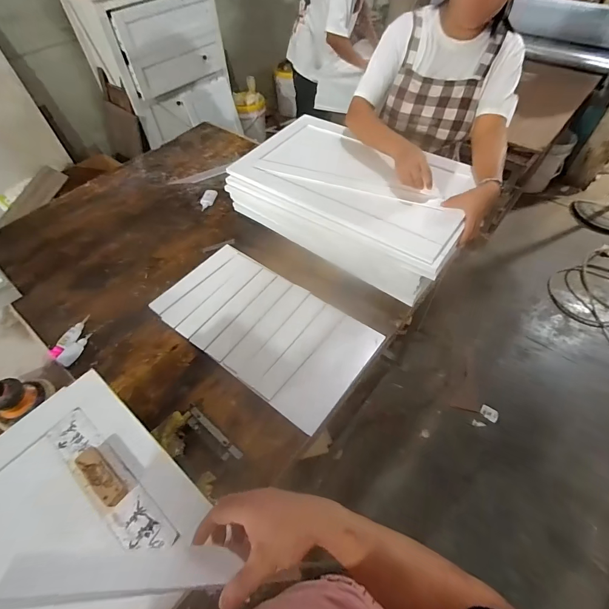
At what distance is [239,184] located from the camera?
3.263 ft

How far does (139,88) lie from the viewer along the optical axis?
2.229 metres

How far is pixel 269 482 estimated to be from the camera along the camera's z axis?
2.095 ft

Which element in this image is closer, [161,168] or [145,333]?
[145,333]

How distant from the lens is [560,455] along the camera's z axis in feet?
4.577

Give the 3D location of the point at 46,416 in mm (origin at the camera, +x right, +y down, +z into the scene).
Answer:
(-430, 186, 560)

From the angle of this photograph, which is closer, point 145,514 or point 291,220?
point 145,514

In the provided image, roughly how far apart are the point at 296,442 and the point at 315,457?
0.910m

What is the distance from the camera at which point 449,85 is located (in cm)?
98.3

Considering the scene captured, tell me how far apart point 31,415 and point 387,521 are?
1.303m

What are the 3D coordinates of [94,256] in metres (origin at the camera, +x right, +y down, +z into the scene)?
(-0.624, -0.142, 1.002)

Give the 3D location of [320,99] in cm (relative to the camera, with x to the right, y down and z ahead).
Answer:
(10.5, -134.5, 220.5)

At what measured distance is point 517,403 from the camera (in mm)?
1614

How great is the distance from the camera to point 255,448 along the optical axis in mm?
674

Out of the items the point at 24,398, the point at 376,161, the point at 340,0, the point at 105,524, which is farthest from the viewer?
the point at 340,0

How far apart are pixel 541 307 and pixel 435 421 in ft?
3.625

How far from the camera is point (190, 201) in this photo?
120.3cm

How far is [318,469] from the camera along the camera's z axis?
147.9 cm

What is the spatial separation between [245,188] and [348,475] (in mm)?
1257

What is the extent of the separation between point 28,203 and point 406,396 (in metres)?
2.446

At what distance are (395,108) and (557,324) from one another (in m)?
1.636

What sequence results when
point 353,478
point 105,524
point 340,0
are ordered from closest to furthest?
point 105,524 < point 353,478 < point 340,0

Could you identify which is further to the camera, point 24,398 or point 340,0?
point 340,0
